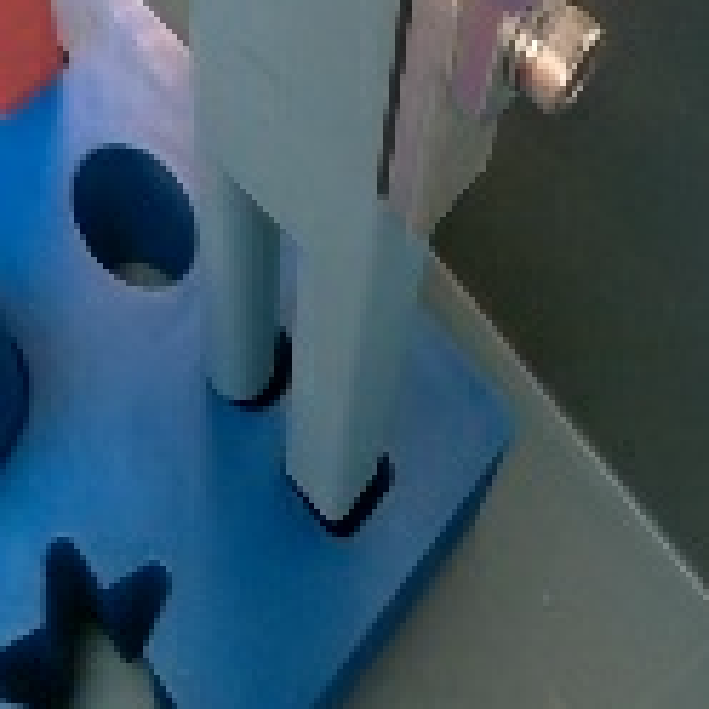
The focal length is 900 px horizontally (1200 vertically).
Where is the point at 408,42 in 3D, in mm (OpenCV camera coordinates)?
(7, -31, 118)

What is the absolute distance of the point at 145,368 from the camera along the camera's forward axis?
0.795 feet

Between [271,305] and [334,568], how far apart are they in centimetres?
5.2

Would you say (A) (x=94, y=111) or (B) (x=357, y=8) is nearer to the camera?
(B) (x=357, y=8)

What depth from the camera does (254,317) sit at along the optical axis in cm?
21.8

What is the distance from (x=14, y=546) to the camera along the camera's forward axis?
8.67 inches

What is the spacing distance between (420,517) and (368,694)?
0.179 feet

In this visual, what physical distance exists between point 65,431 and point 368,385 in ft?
0.30

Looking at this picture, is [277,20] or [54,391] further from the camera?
[54,391]

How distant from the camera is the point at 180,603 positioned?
0.723ft

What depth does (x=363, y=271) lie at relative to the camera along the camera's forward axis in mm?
161

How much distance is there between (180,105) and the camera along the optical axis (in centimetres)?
27.6

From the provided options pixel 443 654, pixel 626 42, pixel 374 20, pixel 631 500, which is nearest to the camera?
pixel 374 20

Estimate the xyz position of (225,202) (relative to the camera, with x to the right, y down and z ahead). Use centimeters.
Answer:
(-2.8, -2.5, 19.1)

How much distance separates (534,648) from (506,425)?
0.06 meters

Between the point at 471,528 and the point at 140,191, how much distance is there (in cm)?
13.2

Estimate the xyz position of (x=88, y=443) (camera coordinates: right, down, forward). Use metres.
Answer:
(-0.070, 0.018, 0.232)

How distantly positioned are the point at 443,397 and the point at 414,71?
136mm

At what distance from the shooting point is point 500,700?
0.27 metres

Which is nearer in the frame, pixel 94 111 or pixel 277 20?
pixel 277 20

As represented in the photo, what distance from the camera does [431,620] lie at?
0.28 meters

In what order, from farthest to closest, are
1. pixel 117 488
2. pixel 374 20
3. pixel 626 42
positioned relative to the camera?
1. pixel 626 42
2. pixel 117 488
3. pixel 374 20

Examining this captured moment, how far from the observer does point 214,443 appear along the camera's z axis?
23.7 centimetres
